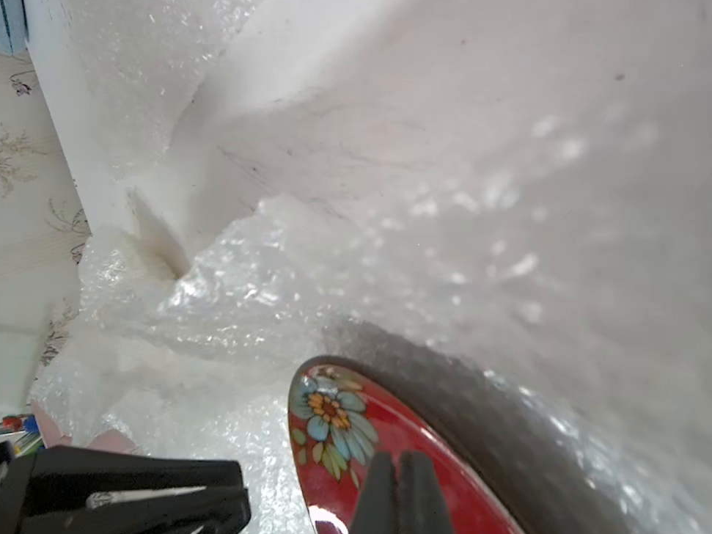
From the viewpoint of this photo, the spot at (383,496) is 3.4 inches away.
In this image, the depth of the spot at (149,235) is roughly 15.0 inches.
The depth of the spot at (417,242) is 5.5 inches.
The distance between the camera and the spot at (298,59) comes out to 6.0 inches.
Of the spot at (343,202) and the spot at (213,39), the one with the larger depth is the spot at (213,39).
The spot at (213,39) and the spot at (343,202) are 3.5 inches apart.
